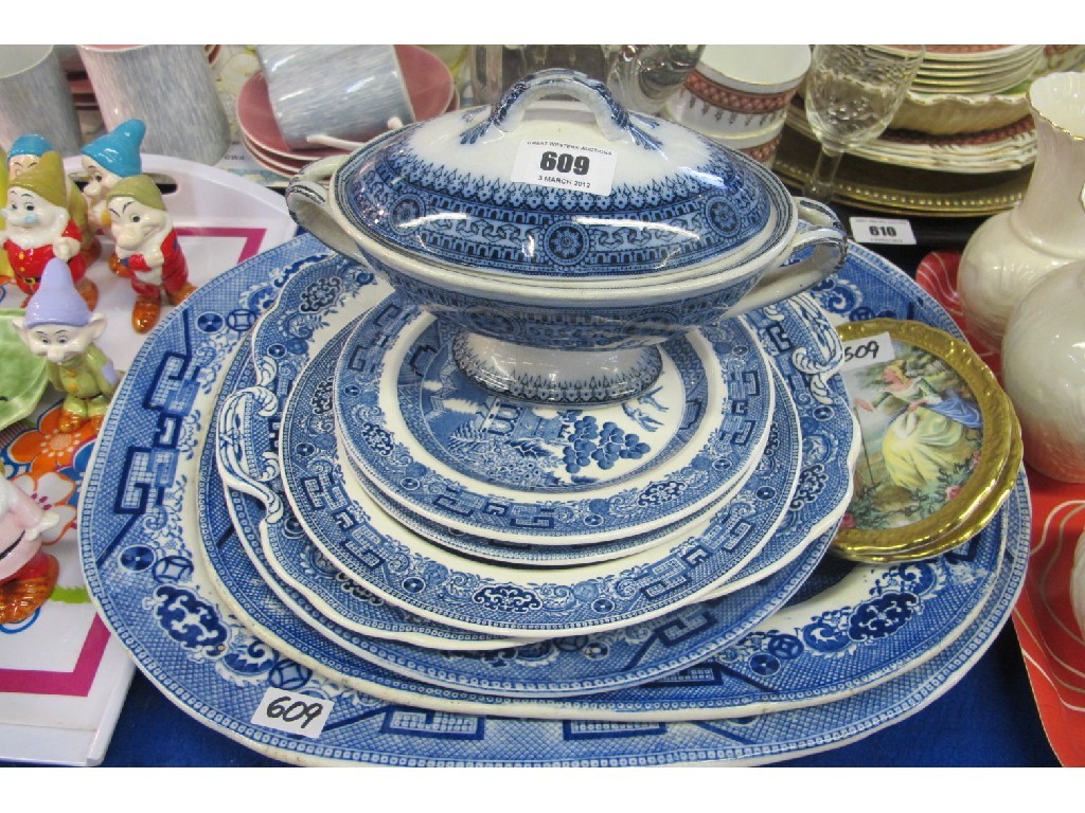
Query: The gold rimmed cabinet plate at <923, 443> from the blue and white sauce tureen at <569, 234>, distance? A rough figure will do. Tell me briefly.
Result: Close to 232 millimetres.
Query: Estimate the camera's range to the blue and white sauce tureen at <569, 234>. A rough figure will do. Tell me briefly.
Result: Depth: 462 millimetres.
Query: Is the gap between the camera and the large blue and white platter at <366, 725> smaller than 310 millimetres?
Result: no
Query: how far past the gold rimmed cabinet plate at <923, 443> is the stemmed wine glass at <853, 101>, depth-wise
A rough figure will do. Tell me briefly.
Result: Roughly 138 millimetres farther from the camera.
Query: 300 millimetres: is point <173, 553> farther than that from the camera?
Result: yes
